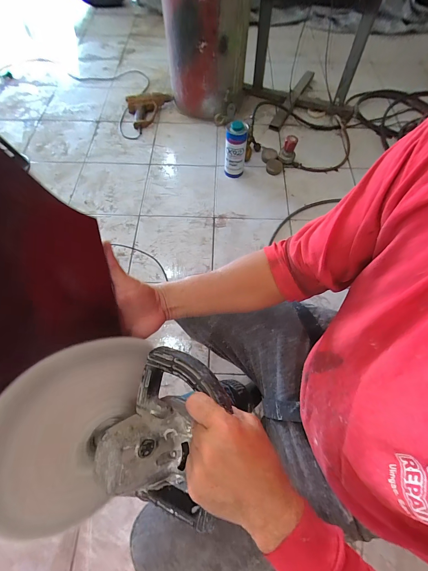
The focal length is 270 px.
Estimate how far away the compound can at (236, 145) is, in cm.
109.6
